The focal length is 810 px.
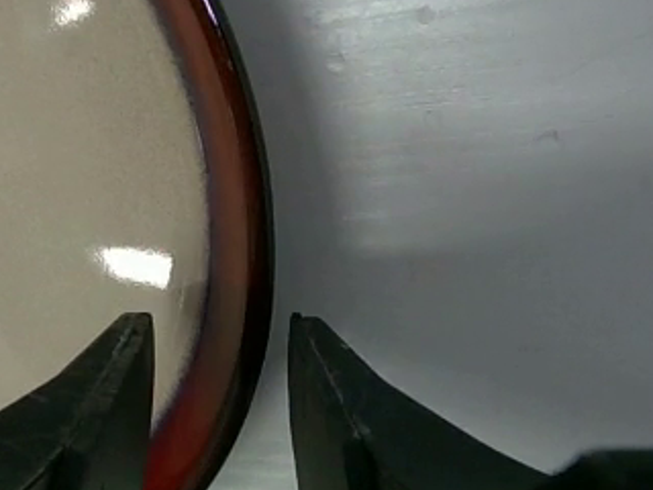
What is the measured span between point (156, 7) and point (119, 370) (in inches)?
2.66

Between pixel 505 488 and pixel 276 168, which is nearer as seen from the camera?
pixel 505 488

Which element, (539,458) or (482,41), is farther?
(539,458)

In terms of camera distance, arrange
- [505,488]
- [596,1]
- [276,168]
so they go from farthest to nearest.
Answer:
[276,168] → [596,1] → [505,488]

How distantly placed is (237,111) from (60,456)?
76mm

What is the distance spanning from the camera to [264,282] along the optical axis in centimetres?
14.9

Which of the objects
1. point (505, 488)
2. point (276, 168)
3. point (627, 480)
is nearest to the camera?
point (627, 480)

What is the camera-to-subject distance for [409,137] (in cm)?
14.6

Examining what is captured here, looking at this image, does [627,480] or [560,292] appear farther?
[560,292]

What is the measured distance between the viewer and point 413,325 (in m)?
0.157

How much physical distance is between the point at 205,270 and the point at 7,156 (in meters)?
0.049

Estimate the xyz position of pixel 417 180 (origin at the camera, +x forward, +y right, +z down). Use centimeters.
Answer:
(14.8, 1.6, -1.2)

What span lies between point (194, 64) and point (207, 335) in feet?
0.174

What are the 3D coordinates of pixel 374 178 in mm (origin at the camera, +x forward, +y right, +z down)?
(150, 8, -12)

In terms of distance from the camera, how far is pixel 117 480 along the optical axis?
0.302 feet

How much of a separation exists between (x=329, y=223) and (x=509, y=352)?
0.040 metres

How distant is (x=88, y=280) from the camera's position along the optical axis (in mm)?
165

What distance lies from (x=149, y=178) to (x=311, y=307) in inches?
1.60

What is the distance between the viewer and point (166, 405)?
16.8 centimetres

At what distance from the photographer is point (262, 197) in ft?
0.476

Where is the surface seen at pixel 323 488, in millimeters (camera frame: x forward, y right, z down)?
(84, -1, 25)

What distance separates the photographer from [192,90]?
0.144 m

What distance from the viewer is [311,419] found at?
9.5 cm
